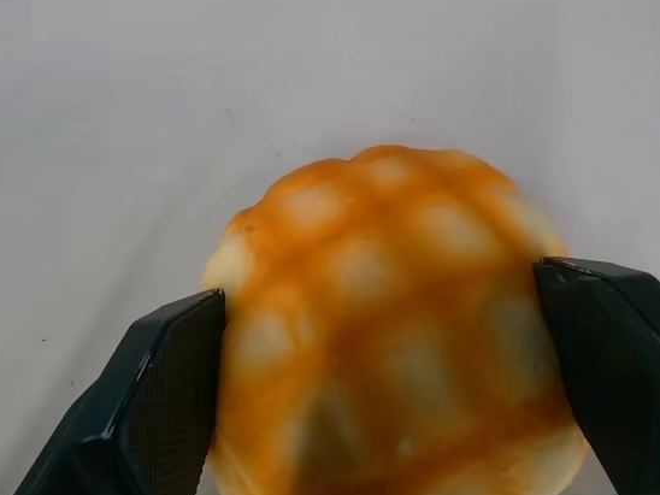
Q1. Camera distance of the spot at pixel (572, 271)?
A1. 79 millimeters.

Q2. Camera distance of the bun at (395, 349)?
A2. 75 millimeters.

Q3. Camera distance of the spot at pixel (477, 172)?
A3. 102 millimeters.

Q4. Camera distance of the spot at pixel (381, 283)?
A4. 80 millimeters.

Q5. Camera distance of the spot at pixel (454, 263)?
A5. 83 millimeters.

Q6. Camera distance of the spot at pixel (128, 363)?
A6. 68 millimeters.

